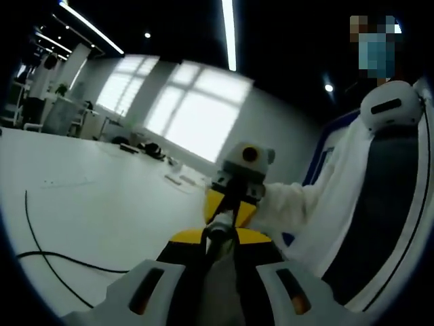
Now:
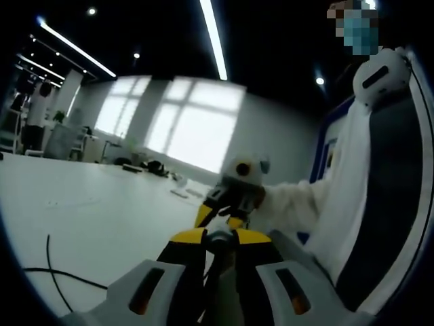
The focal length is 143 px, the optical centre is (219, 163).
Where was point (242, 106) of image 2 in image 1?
[247, 99]
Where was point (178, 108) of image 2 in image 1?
[183, 92]
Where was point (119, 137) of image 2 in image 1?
[119, 115]
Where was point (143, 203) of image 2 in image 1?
[137, 186]
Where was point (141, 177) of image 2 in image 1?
[137, 159]
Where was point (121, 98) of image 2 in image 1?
[126, 75]
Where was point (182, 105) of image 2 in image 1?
[187, 90]
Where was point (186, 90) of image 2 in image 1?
[192, 75]
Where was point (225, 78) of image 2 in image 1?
[234, 69]
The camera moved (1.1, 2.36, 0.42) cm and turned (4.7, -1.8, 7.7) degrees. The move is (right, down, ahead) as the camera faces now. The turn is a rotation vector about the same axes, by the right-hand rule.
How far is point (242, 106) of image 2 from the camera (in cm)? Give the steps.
In image 1: (247, 99)
Lens distortion: too large to triangulate
Estimated depth ≈ 248.0 cm
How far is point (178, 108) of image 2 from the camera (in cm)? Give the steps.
In image 1: (183, 92)
Lens distortion: too large to triangulate
Estimated depth ≈ 264.8 cm
